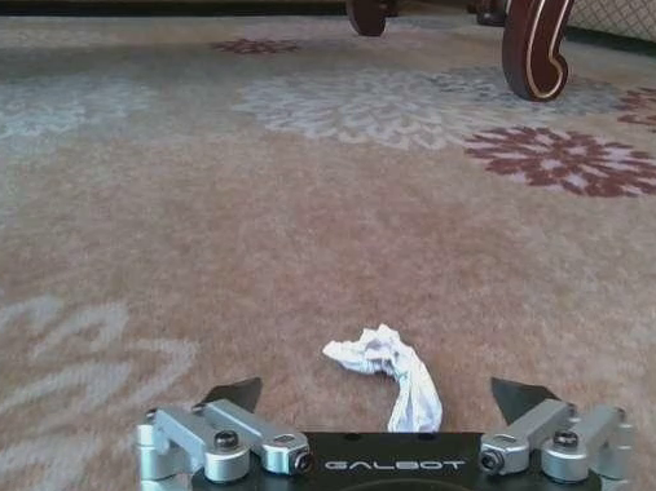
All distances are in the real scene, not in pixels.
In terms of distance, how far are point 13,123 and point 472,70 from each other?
0.74m

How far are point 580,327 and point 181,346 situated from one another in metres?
0.22

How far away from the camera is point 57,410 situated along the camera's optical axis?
0.755 feet

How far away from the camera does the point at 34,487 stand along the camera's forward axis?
196mm

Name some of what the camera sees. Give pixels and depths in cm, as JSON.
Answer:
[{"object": "crumpled white paper scrap", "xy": [388, 370], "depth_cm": 24.6}]

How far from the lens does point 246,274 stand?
33.1 centimetres

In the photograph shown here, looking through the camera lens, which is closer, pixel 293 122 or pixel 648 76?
pixel 293 122

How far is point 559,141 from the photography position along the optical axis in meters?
0.58

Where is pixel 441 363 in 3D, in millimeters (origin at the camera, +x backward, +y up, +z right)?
(-257, -61, 59)

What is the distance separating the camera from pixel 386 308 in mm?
300

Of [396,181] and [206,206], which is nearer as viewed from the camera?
[206,206]

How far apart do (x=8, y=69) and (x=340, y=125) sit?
624mm

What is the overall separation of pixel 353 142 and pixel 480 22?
4.265ft

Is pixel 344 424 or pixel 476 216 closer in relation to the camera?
pixel 344 424

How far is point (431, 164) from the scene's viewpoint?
20.04 inches

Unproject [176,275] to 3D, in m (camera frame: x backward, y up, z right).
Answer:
(-0.329, -0.020, -0.097)

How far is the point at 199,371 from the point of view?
9.96 inches

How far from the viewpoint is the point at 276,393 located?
239 mm
